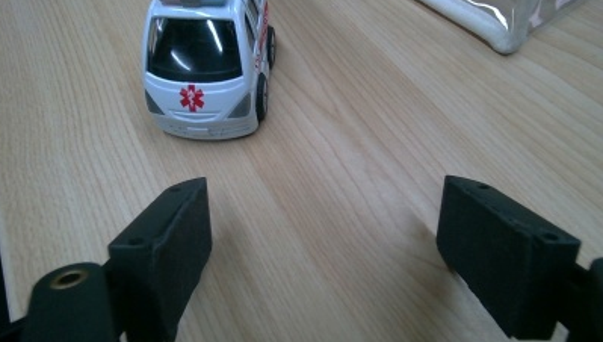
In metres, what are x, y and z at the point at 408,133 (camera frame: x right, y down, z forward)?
(0.041, -0.014, 0.127)

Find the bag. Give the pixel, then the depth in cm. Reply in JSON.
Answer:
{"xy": [499, 15], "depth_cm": 14.5}

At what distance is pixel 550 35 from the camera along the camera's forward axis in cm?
15.6

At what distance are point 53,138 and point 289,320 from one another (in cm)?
11.2

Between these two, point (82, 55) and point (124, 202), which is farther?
point (82, 55)

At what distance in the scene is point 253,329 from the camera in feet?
0.30

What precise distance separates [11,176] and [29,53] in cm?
6.8

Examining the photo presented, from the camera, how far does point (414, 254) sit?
10.4 cm

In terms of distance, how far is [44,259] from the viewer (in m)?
0.10

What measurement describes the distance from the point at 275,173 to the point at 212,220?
1.07 inches

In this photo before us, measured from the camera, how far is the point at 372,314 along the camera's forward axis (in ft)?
0.31

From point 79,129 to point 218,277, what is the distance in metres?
0.08

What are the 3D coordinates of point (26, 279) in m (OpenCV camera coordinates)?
(-0.084, 0.033, 0.098)

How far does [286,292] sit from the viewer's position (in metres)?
0.10

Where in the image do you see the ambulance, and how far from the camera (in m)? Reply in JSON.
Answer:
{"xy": [206, 59], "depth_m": 0.106}

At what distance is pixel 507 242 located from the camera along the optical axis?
0.215 ft

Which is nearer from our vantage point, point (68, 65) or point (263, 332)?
point (263, 332)

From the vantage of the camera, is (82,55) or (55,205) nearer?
(55,205)

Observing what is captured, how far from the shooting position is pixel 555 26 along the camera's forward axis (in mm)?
160
